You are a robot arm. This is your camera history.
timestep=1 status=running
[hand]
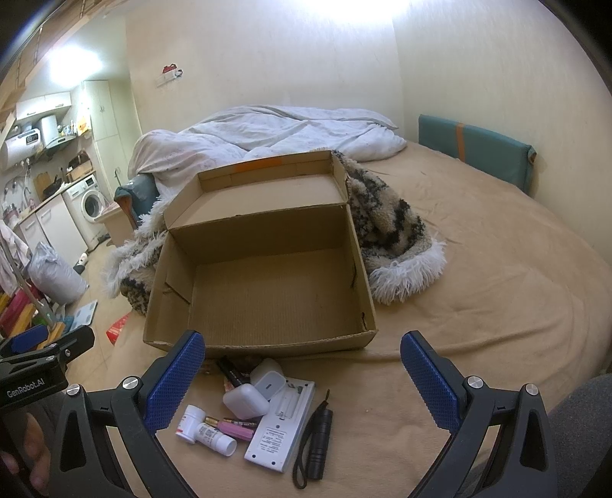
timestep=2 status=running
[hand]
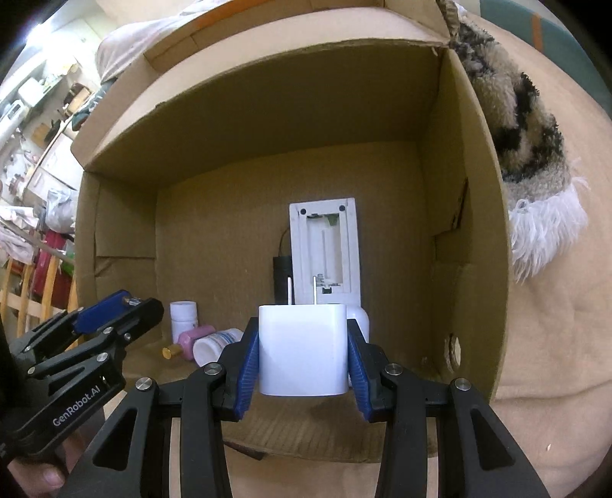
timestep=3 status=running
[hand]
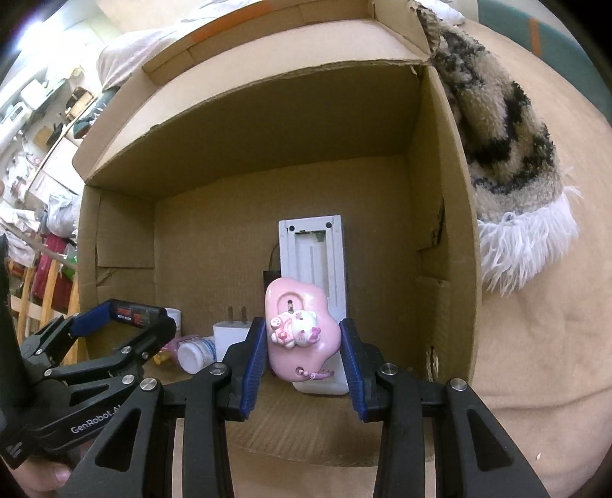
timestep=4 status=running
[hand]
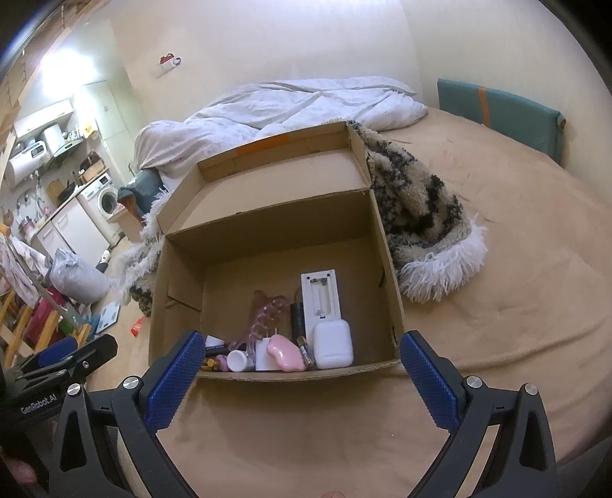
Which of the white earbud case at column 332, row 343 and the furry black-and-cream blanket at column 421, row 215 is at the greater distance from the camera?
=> The furry black-and-cream blanket.
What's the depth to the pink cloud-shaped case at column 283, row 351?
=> About 0.246 meters.
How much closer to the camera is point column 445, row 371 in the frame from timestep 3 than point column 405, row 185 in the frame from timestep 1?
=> 0.645 meters.
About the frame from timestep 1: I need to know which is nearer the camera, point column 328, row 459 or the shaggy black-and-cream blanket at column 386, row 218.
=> Point column 328, row 459.
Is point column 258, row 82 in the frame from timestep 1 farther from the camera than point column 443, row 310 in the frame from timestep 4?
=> Yes.
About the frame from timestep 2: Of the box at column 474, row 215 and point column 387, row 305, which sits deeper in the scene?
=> Point column 387, row 305.
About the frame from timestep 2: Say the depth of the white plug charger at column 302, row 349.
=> About 0.095 meters.
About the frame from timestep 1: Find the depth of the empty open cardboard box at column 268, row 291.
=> About 0.367 meters.
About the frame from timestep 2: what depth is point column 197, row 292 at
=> About 0.206 meters.
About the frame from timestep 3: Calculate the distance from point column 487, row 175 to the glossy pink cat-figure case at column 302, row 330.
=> About 0.206 meters.
